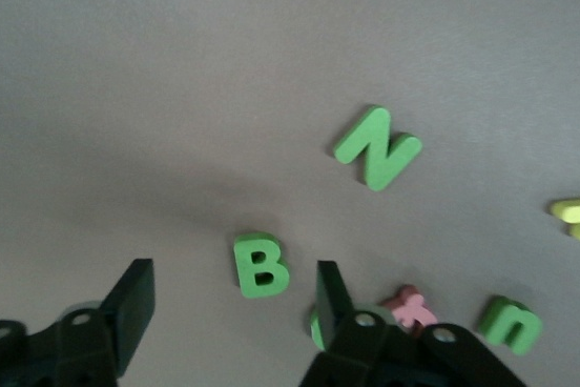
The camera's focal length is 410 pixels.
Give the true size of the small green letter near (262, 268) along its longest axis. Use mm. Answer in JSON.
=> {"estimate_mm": 33}
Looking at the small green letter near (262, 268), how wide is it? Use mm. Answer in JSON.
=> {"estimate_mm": 23}
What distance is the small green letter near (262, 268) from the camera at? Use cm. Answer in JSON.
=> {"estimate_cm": 20.1}
